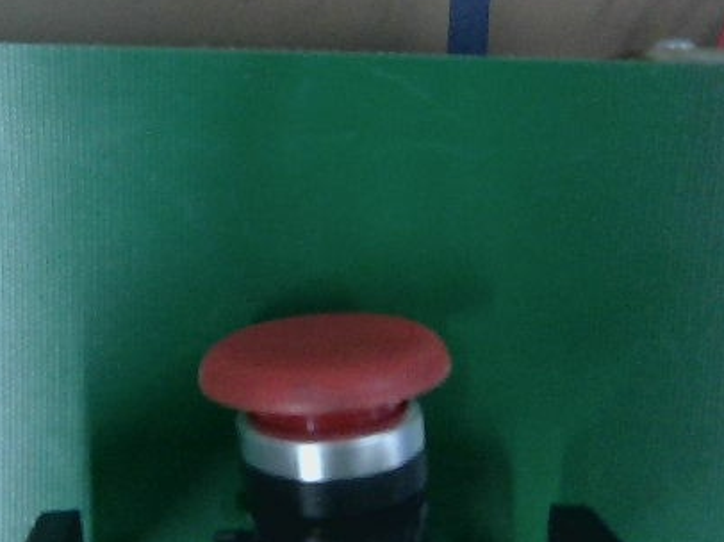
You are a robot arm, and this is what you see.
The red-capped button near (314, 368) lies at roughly 13 cm from the camera.
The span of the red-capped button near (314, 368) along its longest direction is 4 cm.
